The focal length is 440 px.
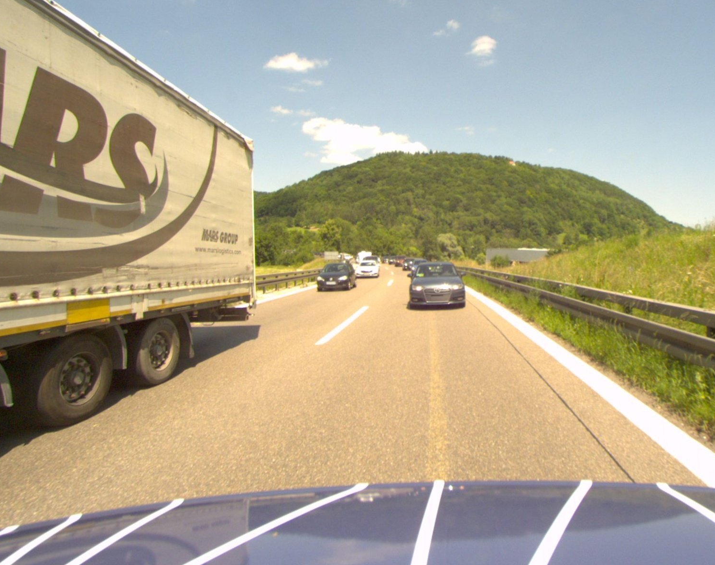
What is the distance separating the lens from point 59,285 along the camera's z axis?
4.64m

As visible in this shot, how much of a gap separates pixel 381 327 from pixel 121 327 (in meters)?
6.19

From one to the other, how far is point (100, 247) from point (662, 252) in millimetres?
16821

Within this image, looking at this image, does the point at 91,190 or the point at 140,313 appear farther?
the point at 140,313

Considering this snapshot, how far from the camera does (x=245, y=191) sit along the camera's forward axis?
28.5ft

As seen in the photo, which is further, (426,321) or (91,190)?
(426,321)

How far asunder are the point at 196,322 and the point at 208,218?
5.35 feet

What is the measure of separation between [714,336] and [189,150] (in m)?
7.14

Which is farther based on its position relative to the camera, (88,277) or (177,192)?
(177,192)

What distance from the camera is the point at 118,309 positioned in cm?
540

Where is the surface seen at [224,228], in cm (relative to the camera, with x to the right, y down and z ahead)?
(-211, -92, 787)

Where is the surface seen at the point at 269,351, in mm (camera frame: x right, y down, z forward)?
(-1528, 1275, 8708)

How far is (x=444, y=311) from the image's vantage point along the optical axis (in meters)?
12.9

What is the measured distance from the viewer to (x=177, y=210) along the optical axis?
258 inches

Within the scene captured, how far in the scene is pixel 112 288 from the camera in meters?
5.31

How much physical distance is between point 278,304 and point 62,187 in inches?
519

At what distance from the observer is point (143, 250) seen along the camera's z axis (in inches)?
229

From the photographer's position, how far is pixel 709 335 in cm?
392

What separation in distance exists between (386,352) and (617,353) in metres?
3.84

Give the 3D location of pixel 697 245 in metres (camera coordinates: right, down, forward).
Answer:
(10.21, -1.07, 11.31)

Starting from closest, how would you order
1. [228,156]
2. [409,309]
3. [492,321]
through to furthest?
[228,156] → [492,321] → [409,309]

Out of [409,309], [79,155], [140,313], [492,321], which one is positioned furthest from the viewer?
[409,309]

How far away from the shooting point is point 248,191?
8864 mm
